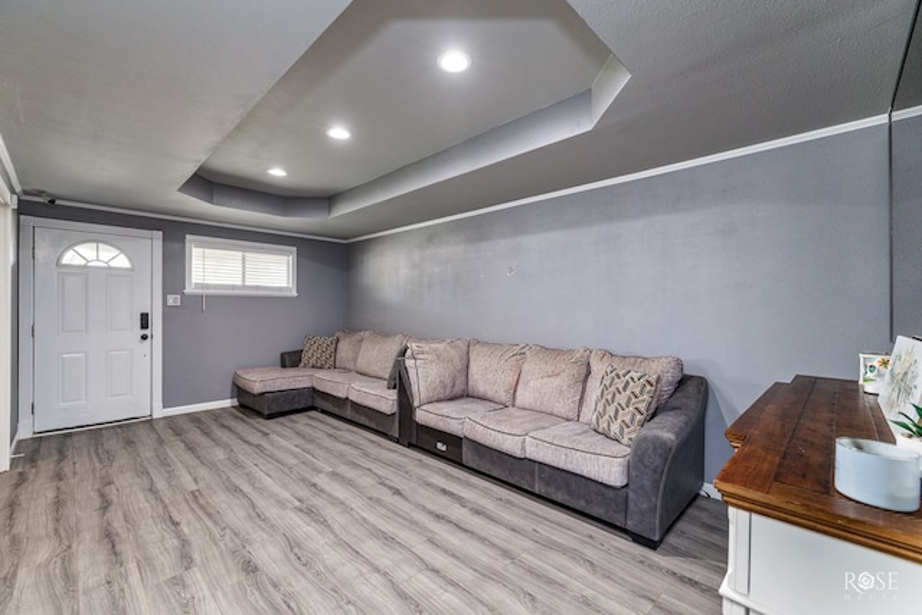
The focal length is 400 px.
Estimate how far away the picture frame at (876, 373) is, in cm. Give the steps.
Edges: (874, 353), (875, 394)
Actual size ~ 20.3 cm
Size in the image = sqrt((875 - 874)**2 + (394 - 353)**2) = 41 px
Depth = focal length * actual size / size in the image = 400 * 20.3 / 41 = 198.0 cm
